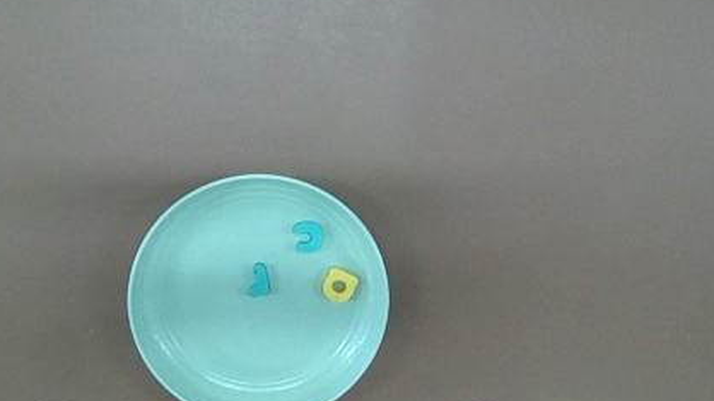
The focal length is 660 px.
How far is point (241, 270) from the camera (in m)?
0.516
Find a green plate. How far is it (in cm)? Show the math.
Pixel: (267, 357)
Opposite edges: (128, 299), (388, 299)
Span in pixels = 388 − 128 = 260 px
True span ≈ 19.6 cm
Depth = focal length × true span / span in pixels = 660 × 19.6 / 260 = 49.8 cm
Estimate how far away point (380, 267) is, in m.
0.501
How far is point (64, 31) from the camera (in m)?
0.490
